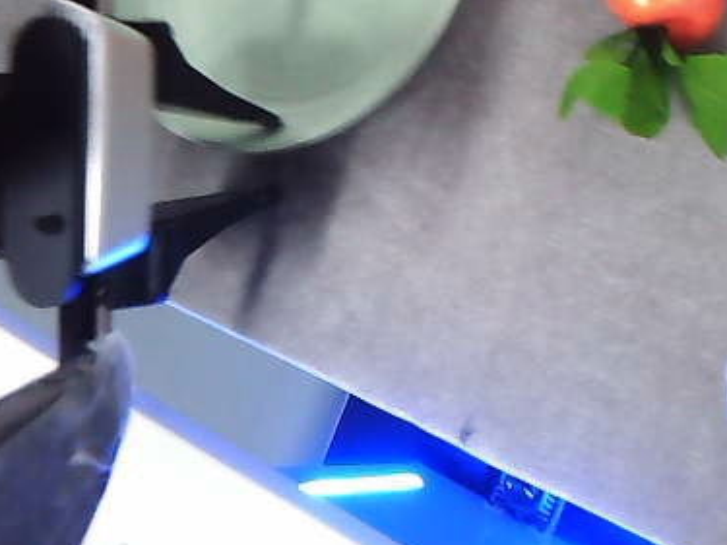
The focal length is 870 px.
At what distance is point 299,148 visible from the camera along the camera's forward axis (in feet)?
1.319

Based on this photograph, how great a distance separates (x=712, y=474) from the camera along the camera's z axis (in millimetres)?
304

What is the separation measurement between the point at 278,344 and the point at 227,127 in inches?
3.91

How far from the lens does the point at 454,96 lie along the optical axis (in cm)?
36.6

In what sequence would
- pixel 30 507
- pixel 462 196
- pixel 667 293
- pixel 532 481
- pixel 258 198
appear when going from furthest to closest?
pixel 258 198
pixel 462 196
pixel 532 481
pixel 667 293
pixel 30 507

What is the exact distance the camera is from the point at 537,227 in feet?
1.126

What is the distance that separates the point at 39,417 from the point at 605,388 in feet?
0.832

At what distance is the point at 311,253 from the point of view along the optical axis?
39.4 cm

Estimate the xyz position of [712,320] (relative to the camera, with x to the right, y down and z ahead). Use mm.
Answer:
(125, 18, 308)

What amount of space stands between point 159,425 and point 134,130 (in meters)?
0.194

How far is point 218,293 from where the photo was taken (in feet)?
1.367

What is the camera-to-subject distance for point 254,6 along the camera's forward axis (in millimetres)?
422

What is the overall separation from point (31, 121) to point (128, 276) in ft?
0.251

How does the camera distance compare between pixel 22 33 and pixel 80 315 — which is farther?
pixel 80 315

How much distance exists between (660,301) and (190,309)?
218 millimetres

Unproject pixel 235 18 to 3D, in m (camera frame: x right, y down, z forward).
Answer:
(-0.063, -0.125, 0.427)

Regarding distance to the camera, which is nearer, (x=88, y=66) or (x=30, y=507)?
(x=30, y=507)

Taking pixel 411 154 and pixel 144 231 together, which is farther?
pixel 411 154

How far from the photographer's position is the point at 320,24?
0.403 metres

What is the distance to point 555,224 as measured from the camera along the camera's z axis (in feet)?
1.116

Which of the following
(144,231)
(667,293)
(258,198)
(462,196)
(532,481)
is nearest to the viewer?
(144,231)

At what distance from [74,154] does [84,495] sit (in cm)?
16.3

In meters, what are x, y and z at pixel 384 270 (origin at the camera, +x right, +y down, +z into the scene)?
(0.009, -0.001, 0.375)
